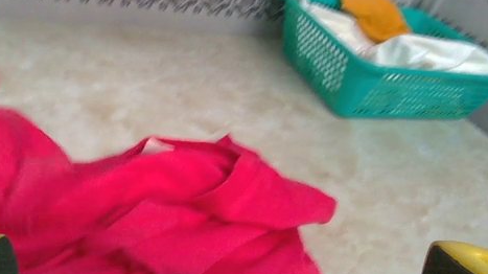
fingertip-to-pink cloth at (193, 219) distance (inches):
8.9
